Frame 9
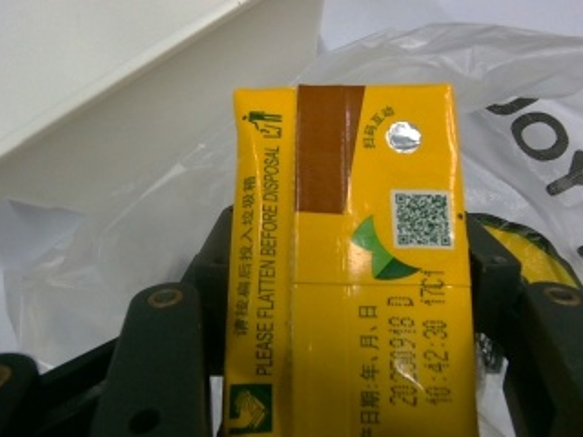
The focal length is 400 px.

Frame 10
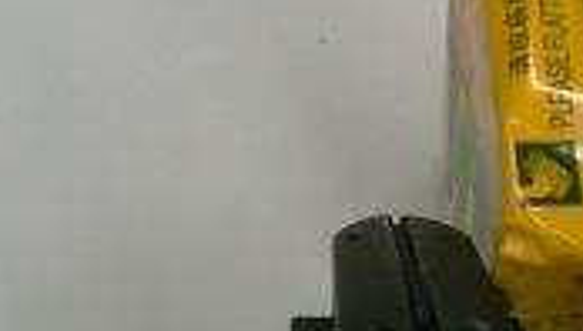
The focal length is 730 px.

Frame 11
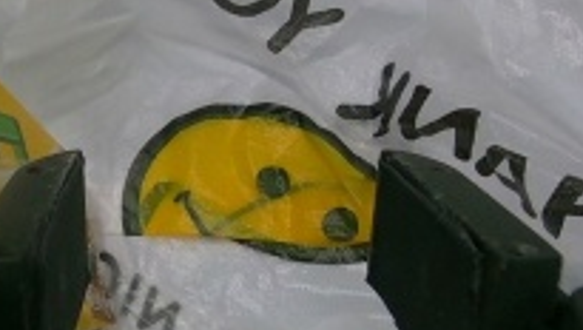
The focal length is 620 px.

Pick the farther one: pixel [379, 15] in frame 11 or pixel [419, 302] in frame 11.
Between pixel [379, 15] in frame 11 and pixel [419, 302] in frame 11, the greater distance from the camera belongs to pixel [379, 15] in frame 11.
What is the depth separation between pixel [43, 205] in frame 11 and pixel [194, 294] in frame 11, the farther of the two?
Taking pixel [43, 205] in frame 11 as the reference, pixel [194, 294] in frame 11 is farther away by 11.9 cm.
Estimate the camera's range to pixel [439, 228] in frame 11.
Pixel [439, 228] in frame 11 appears at a camera distance of 8.8 cm.
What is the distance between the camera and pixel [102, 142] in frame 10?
The z-distance from the camera to pixel [102, 142] in frame 10 is 21.0 cm.
